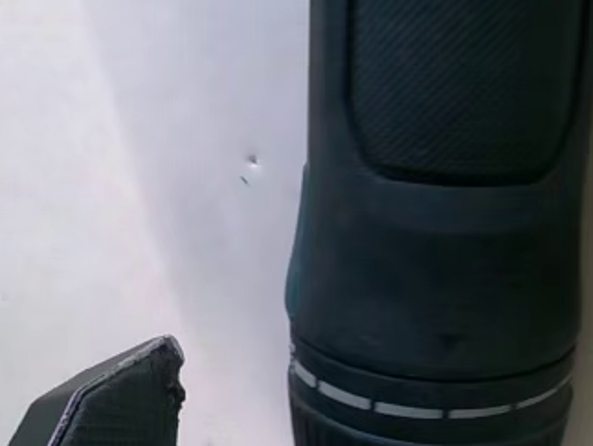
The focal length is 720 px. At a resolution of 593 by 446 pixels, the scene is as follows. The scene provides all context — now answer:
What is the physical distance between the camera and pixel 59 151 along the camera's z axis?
13.9 centimetres

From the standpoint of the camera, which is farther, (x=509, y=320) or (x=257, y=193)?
(x=257, y=193)

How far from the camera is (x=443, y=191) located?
8.5cm

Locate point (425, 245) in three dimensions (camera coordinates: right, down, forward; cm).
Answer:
(1.6, 0.3, 8.6)

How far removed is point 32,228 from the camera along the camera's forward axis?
14.6 cm

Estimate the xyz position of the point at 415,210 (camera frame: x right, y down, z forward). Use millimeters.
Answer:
(14, -1, 86)

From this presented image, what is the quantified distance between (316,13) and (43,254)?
8.4 cm

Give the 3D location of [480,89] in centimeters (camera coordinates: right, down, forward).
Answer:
(2.1, -1.5, 8.1)

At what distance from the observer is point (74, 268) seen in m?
0.144

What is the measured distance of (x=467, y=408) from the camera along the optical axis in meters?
0.090

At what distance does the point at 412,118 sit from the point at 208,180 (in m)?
0.053

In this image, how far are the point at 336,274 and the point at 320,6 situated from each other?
3.3 centimetres

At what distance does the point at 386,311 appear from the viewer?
90 millimetres

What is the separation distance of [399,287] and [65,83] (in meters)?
0.079

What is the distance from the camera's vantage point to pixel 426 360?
89mm

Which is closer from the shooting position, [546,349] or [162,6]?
[546,349]

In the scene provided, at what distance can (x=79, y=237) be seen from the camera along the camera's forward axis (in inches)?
5.58

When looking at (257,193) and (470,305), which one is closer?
(470,305)

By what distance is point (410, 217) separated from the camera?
86mm

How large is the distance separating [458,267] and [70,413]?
4.8 cm
